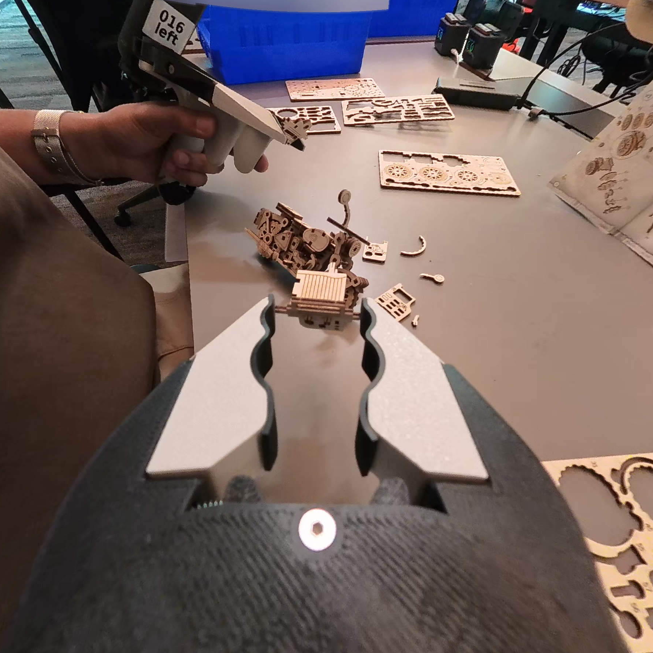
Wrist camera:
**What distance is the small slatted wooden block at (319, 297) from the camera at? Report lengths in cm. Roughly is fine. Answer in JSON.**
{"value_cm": 14}

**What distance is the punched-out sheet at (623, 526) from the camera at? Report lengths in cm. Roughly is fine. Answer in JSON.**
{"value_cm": 17}

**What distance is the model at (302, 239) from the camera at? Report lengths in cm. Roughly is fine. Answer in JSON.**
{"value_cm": 25}

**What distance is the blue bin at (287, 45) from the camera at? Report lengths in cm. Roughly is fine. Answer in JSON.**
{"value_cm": 51}

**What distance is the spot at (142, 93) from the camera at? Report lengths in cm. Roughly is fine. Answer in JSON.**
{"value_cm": 28}

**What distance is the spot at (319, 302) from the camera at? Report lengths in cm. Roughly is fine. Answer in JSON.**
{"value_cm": 14}

